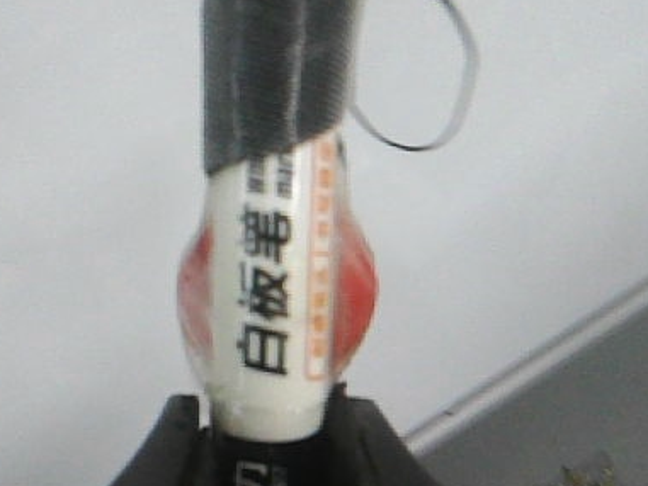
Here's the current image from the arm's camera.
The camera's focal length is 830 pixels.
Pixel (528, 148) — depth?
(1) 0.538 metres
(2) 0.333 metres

2

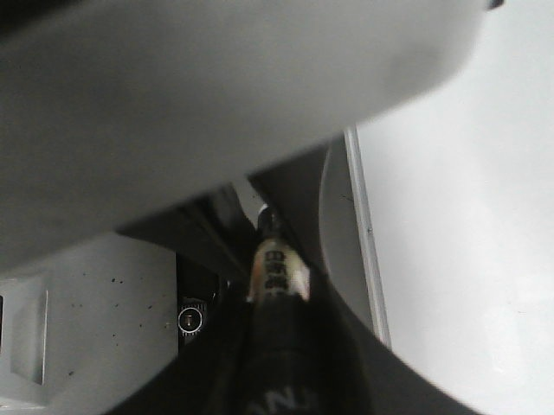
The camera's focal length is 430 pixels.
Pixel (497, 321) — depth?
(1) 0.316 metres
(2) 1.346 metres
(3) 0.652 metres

1

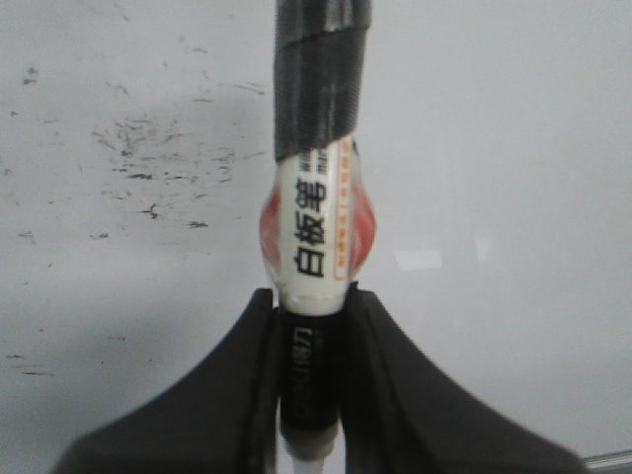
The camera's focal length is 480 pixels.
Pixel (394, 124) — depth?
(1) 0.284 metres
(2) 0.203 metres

2

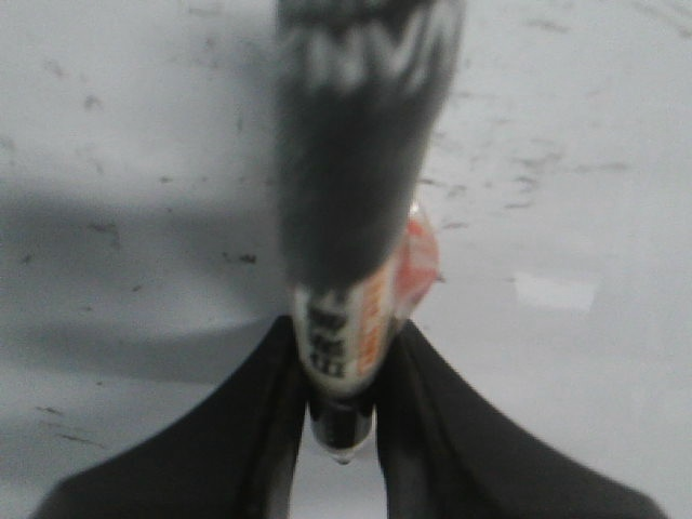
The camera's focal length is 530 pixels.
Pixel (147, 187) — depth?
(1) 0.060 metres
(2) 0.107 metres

2

